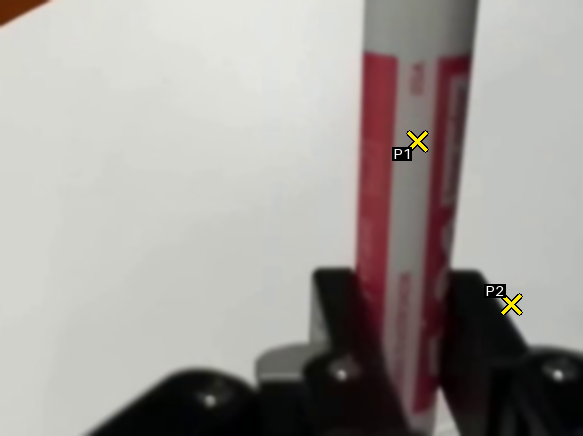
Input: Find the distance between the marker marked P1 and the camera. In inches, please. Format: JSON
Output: {"estimate_in": 5.8}
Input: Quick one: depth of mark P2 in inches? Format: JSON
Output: {"estimate_in": 14.3}
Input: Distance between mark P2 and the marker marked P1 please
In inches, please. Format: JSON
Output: {"estimate_in": 9.1}
